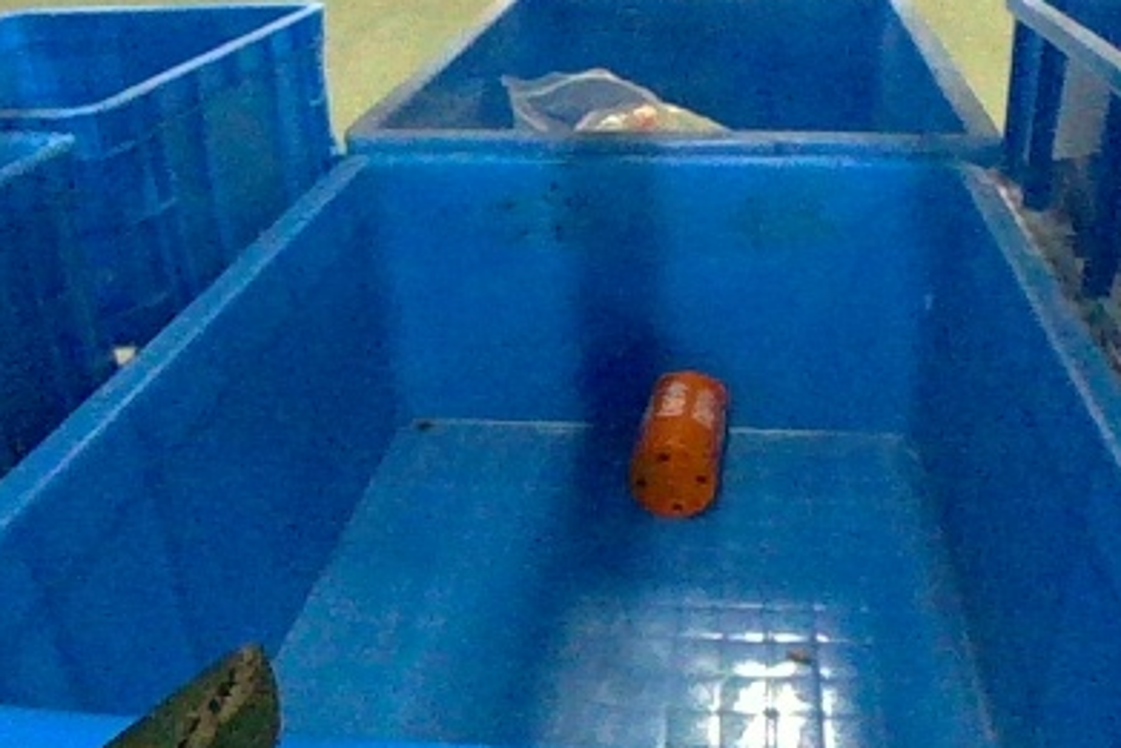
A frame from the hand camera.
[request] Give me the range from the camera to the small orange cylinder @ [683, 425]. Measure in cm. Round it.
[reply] 60 cm
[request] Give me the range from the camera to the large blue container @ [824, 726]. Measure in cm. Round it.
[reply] 47 cm
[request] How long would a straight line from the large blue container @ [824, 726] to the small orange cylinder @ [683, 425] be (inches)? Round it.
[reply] 7 in
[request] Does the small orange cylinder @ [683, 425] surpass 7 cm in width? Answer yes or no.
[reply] no
